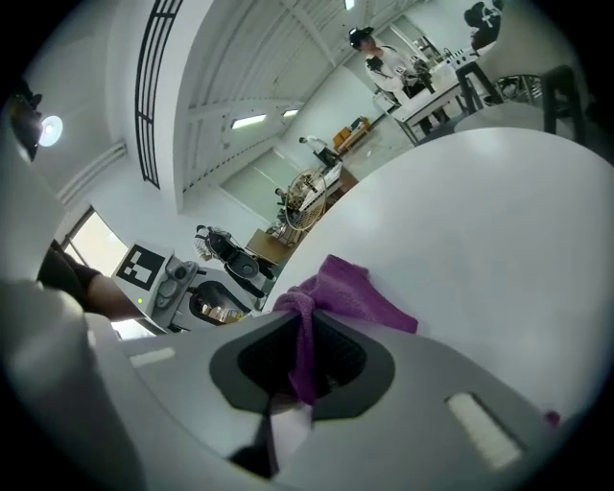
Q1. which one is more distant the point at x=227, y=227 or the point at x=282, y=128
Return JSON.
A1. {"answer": "point at x=282, y=128"}

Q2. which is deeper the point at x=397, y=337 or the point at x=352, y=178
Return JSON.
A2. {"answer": "point at x=352, y=178"}

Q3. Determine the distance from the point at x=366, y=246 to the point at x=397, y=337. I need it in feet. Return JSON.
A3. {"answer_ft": 0.4}

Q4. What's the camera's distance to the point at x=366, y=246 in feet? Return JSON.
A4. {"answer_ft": 0.5}

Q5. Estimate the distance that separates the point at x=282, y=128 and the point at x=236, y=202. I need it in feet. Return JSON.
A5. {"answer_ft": 10.3}

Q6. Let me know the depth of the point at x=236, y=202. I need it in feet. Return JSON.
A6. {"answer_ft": 10.4}

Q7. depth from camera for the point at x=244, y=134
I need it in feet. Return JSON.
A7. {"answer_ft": 9.5}

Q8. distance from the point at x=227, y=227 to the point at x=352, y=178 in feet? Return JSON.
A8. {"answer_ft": 8.6}

